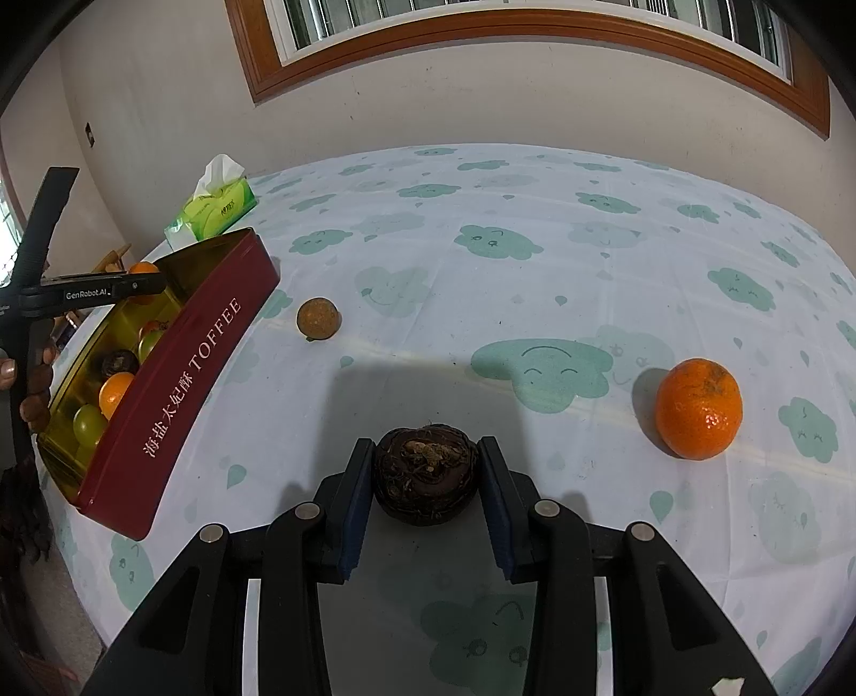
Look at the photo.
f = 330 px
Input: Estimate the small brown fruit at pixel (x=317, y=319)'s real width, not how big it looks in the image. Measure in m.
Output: I'd say 0.025 m.
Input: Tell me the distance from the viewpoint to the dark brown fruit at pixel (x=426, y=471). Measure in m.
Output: Roughly 0.100 m.
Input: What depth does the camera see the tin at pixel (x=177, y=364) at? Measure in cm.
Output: The camera is 15.2 cm from the tin at pixel (x=177, y=364).
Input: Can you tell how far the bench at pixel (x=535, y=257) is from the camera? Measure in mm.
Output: Around 208 mm.
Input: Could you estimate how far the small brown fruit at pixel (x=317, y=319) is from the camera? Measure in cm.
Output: That's 17.6 cm.
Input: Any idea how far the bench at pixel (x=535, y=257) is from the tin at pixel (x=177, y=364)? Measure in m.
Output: Approximately 0.237 m.
